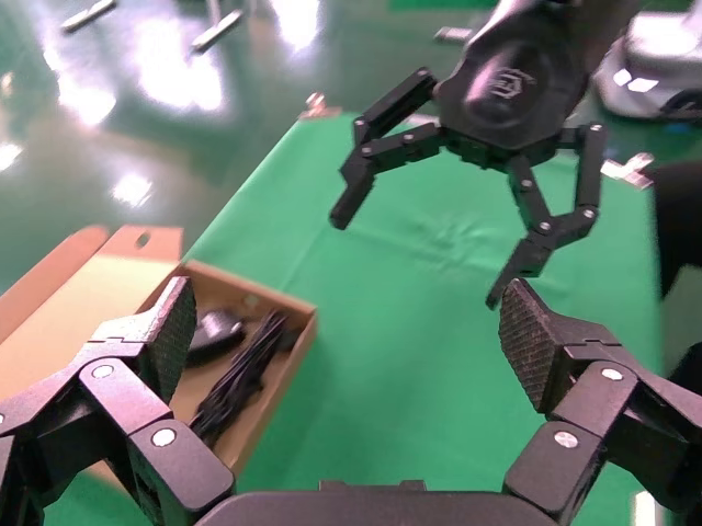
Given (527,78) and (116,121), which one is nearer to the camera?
(527,78)

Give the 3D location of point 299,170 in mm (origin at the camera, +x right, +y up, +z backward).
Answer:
(-80, 144, -739)

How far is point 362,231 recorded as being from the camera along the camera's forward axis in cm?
66.1

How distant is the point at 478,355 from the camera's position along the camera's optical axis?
0.54m

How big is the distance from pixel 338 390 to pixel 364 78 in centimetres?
202.5

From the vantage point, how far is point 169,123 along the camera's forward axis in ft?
6.45

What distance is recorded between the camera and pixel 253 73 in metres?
2.23

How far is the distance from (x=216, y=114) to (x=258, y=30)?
80.9 cm

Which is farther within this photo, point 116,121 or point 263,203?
point 116,121

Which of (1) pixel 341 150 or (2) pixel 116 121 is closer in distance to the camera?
(1) pixel 341 150

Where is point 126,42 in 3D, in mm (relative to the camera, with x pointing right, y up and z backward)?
(-1168, 1153, -2411)

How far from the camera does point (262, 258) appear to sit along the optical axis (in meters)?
0.62

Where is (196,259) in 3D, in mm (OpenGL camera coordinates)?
(-204, 5, -619)

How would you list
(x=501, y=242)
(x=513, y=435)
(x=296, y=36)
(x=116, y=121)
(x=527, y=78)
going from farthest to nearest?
1. (x=296, y=36)
2. (x=116, y=121)
3. (x=501, y=242)
4. (x=513, y=435)
5. (x=527, y=78)

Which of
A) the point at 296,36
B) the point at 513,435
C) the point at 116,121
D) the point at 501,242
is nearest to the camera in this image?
the point at 513,435

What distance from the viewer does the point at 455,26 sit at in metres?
2.65

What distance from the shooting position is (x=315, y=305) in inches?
22.85

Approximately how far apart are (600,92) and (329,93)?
121.5 cm

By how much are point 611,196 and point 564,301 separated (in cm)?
22.1

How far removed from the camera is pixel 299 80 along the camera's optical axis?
7.259 feet

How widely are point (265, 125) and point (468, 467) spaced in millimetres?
1763

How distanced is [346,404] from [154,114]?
1890 mm

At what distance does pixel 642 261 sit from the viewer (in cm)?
63.6
